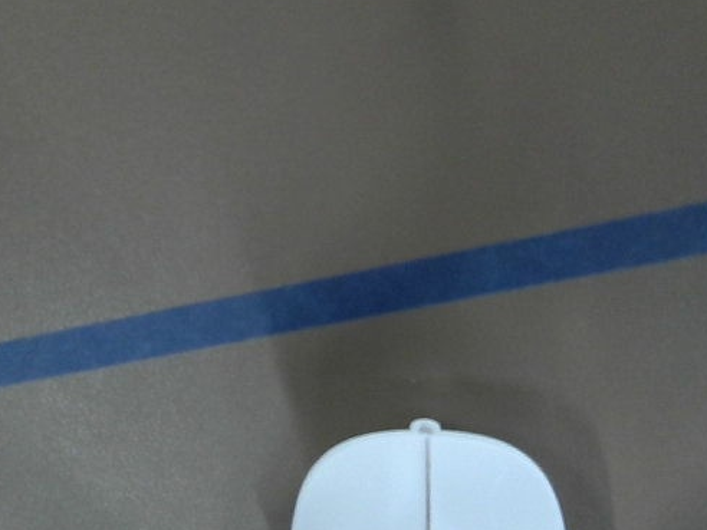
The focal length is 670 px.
> distance from the spot at (216, 29) to the spot at (439, 512)? Measure in m. Leave out the unit.
0.097
> Say how far the spot at (477, 379) is from the spot at (124, 339). Measure in m. Leave out the unit.
0.075
> What's the camera's distance to the spot at (439, 512)? Measure in m. Leave out the unit.
0.123
> does the camera sit more than 0.3 metres from the spot at (216, 29)
Answer yes or no.
No
> Would you say the spot at (706, 203) or the spot at (177, 507) is farther from the camera?
spot at (177, 507)
> Range to the spot at (477, 379)? Measure in m. Leave out the unit.
0.137
> What's the depth of the spot at (124, 339) in this frame? Measure in m. Leave out the unit.
0.141
